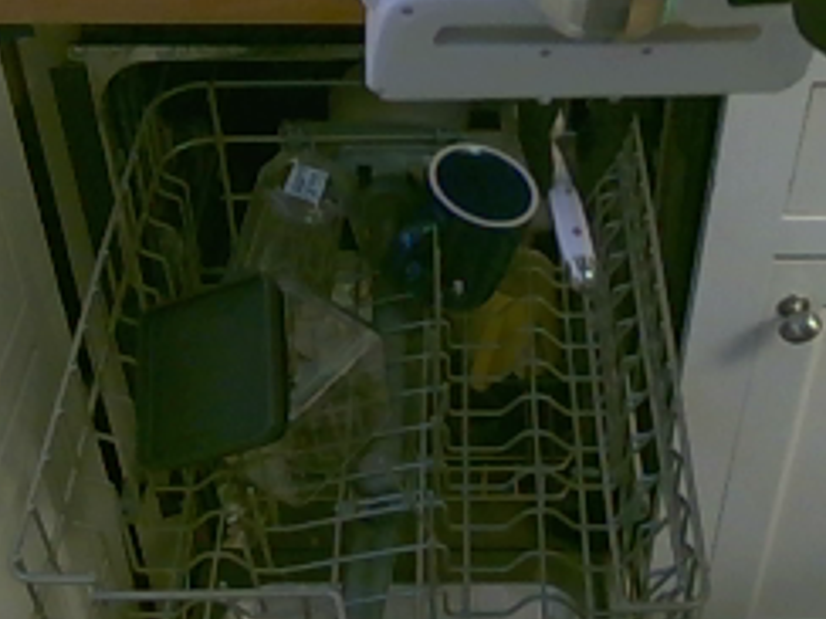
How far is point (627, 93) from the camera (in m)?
0.62
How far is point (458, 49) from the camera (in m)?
0.59
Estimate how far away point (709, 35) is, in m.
0.59
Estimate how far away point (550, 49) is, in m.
0.59
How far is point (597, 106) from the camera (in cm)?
63.8
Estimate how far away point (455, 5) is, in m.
0.56
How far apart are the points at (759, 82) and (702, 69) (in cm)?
3.0
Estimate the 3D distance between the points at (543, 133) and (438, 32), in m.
0.10
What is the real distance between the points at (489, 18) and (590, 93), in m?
0.07
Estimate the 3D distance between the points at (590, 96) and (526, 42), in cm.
6.0
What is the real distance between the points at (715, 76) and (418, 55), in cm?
13.6
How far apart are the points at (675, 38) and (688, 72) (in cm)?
2.3
